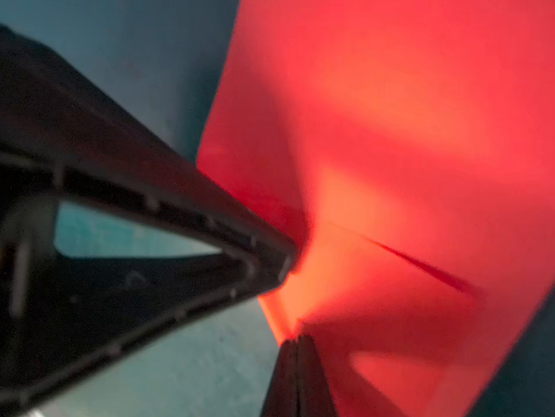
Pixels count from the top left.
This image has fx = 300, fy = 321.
If you measured straight from the point at (160,321) to the point at (448,289) with a ruler, what would you get (cm)? No need to be exact.
7 cm

Depth of the point at (172,142) from the viewer (cm)? No need to be exact.
11 cm

How far back from the lens is the point at (211,341) (cm)? No need to be exact.
12 cm

Give the depth of the point at (411,105) relative to the camera. Report lengths in cm. No need to be exact.
7 cm

How much distance separates the camera from the point at (448,289) (cm)? No need to be exact.
8 cm

